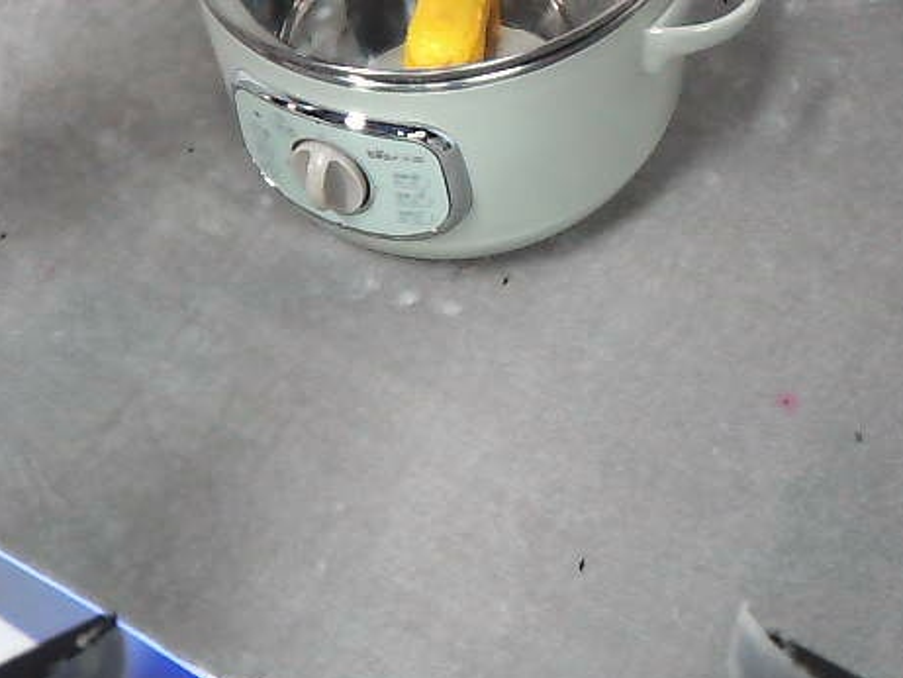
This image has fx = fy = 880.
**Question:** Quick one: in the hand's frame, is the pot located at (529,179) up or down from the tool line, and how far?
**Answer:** The TCP, moving up or down in the gripper frame to center on the pot located at (529,179), needs to go 4.8 centimetres up.

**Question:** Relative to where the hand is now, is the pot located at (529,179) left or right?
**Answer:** The pot located at (529,179) lies to the gripper's right.

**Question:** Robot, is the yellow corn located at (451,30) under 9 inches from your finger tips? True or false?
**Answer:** false

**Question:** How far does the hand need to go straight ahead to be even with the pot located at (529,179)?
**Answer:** Depth-wise, along the approach, the pot located at (529,179) lies in front of the fingers by 32.1 centimetres.

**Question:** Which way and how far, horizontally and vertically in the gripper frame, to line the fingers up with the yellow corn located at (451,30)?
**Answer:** In gripper coordinates, pointing the fingers straight at the yellow corn located at (451,30) calls for a shift of 0.3 centimetres right and 11.5 centimetres up.

